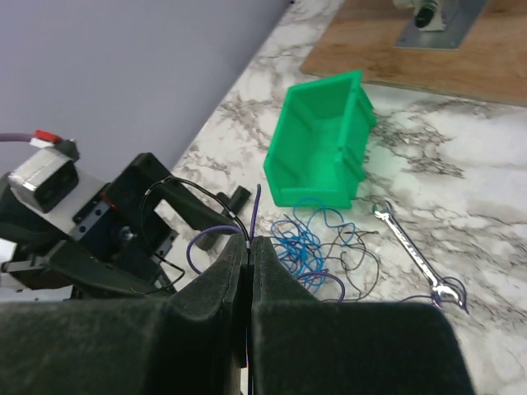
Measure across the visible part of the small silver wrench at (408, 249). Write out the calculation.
True span ~ 13.4 cm
Opposite edges: (373, 207), (447, 296)
Apparent span = sqrt((447 - 373)**2 + (296 - 207)**2) = 116 px
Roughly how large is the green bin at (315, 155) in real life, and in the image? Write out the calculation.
True span ~ 18.5 cm
Opposite edges: (306, 206), (334, 76)
Apparent span = sqrt((334 - 306)**2 + (206 - 76)**2) = 133 px
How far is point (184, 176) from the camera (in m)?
0.72
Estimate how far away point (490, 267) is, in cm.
31.8
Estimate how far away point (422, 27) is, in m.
0.44
